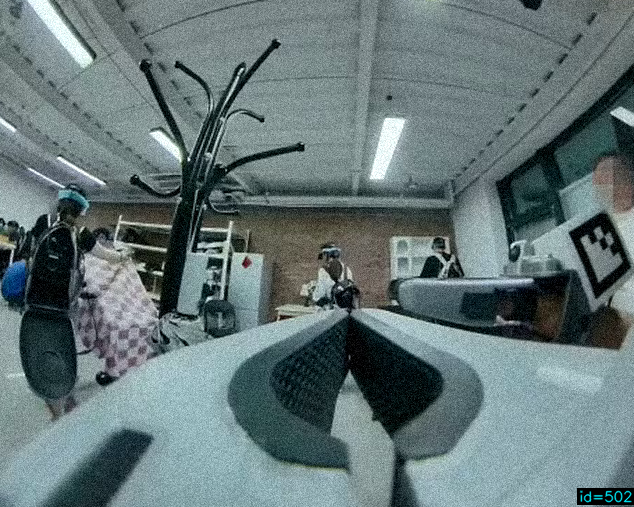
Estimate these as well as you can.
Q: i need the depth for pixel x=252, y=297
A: 3.23m
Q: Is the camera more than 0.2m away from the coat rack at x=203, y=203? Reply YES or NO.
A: YES
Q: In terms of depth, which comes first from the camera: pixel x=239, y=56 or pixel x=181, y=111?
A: pixel x=239, y=56
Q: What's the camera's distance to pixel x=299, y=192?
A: 3.82m
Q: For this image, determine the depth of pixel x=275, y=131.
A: 2.27m
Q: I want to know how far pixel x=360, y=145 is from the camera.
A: 2.15m
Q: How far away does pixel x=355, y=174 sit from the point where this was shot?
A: 2.85m
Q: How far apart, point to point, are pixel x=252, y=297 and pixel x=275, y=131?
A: 2.39m
